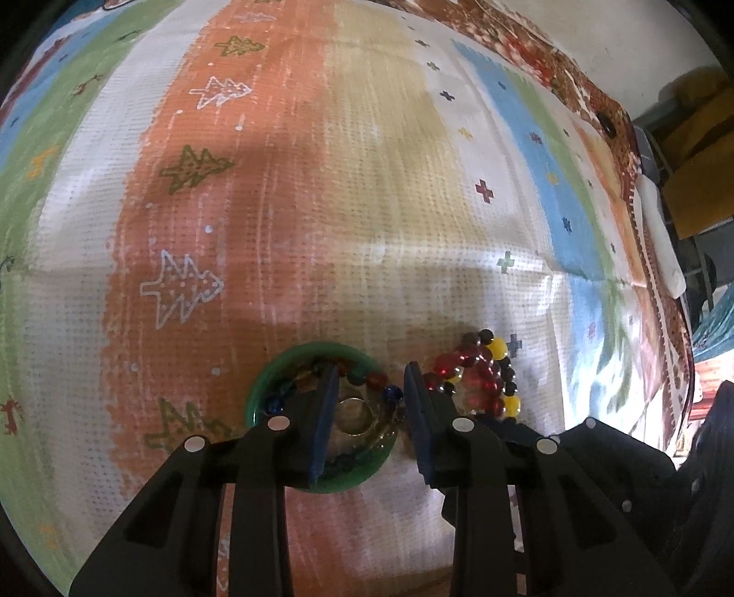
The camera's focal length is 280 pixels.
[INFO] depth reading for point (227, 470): 6.3 centimeters
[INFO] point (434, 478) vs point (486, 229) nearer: Point (434, 478)
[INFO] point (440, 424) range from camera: 8.1 centimeters
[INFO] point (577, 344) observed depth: 20.5 centimeters
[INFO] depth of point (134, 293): 9.4 centimeters
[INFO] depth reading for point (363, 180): 15.0 centimeters
